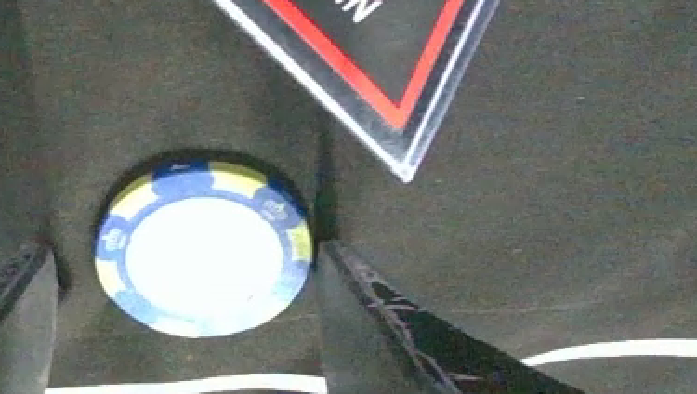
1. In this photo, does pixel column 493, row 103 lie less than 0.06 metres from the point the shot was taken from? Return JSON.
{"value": false}
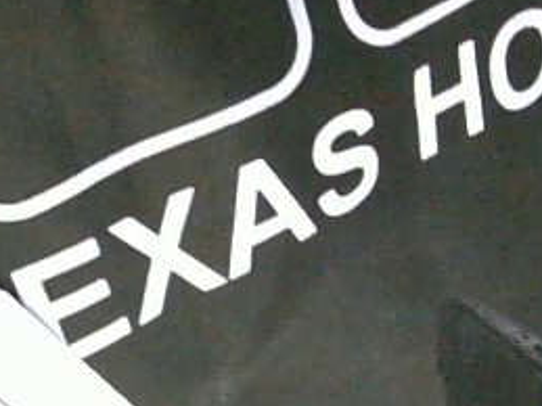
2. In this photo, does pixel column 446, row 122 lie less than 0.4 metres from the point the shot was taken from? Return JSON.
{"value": true}
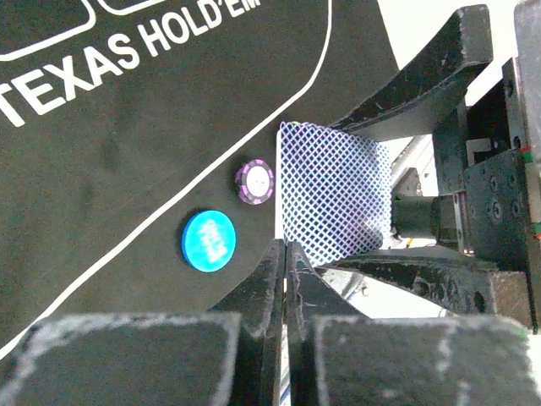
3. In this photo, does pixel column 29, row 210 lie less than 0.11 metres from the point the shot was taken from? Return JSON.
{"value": false}
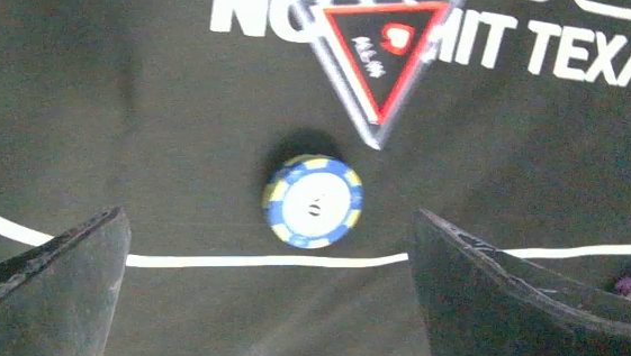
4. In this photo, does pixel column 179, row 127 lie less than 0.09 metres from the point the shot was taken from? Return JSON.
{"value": false}
